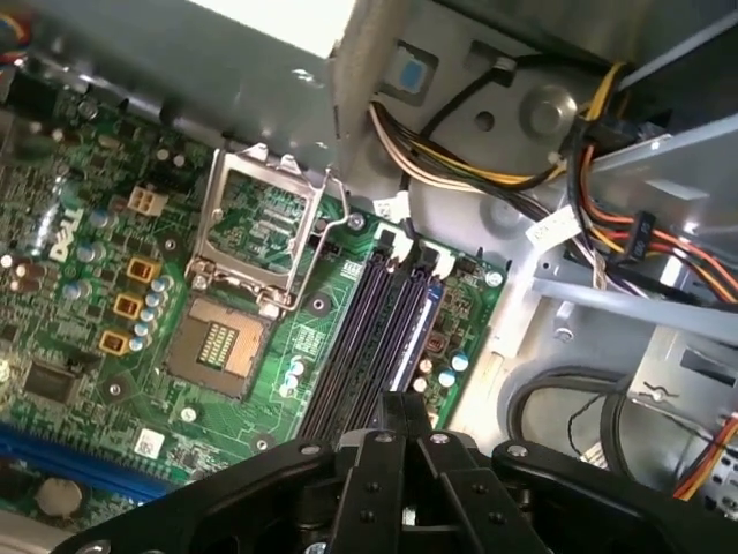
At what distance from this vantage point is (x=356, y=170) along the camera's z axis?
22.3 cm

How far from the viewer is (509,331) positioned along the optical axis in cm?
23.0

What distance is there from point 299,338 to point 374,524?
0.483ft

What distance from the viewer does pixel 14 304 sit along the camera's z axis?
0.692ft

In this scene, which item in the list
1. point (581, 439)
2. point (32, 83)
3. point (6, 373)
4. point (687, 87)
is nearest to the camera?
point (687, 87)

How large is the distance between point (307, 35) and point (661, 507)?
104 millimetres

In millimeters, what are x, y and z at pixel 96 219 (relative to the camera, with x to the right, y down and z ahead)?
(-121, -28, 199)

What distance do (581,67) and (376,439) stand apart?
0.673ft

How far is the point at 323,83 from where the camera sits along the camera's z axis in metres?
0.09

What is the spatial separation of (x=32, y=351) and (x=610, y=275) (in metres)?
0.28

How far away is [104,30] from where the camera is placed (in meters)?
0.11

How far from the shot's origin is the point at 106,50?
0.14 meters

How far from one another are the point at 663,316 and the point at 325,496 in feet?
0.35

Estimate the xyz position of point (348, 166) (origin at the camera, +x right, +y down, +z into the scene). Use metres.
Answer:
(-0.010, -0.053, 0.210)

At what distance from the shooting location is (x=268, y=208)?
213 mm

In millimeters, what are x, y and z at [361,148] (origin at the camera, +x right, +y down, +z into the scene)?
(-4, -65, 221)

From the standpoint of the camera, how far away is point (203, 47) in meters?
0.10

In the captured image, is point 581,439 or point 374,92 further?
point 581,439

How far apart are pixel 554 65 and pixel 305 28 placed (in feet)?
0.63

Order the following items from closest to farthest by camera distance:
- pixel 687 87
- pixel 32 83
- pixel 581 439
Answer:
pixel 687 87 < pixel 32 83 < pixel 581 439

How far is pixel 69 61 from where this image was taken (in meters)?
0.19

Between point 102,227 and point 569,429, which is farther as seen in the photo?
point 569,429
